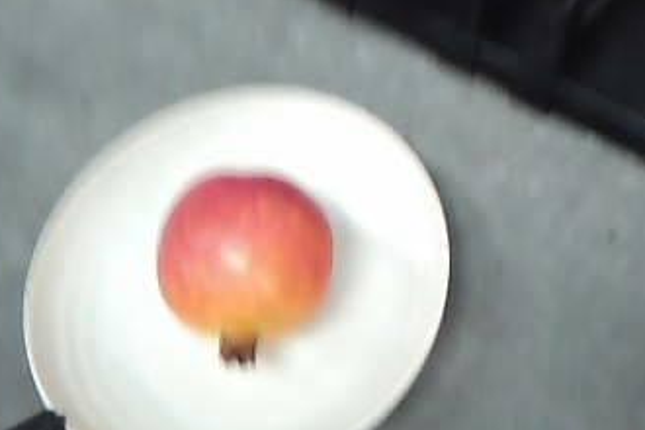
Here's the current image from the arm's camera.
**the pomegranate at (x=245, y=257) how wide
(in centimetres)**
About 7.4 centimeters

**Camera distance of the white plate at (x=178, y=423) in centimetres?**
About 39.6 centimeters

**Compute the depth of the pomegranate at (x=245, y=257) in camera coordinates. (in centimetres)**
About 36.1 centimeters

